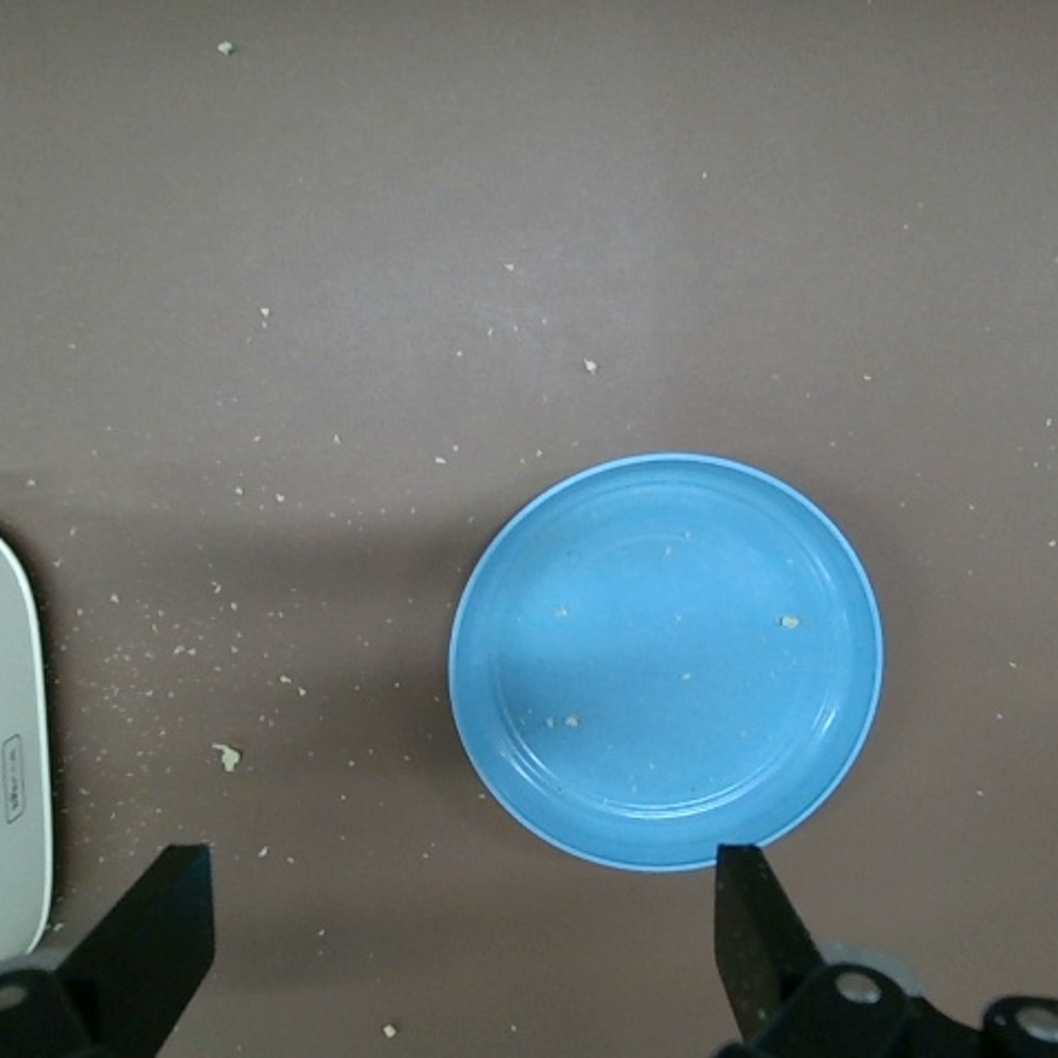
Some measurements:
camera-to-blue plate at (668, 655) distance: 40.9 cm
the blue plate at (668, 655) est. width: 19.8 cm
